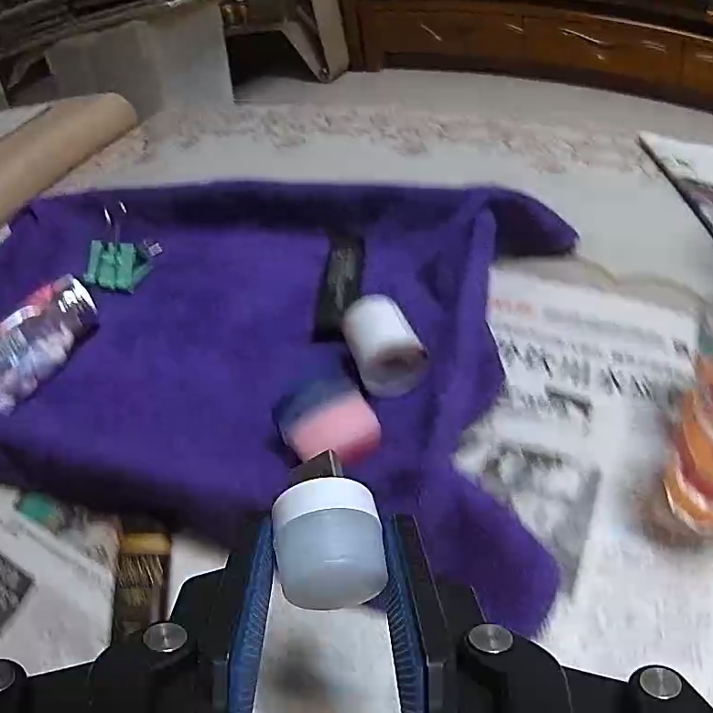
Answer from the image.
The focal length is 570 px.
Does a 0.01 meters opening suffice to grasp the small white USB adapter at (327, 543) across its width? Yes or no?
no

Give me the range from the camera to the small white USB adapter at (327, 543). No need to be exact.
0.11 meters

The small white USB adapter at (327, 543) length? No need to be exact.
0.03 meters

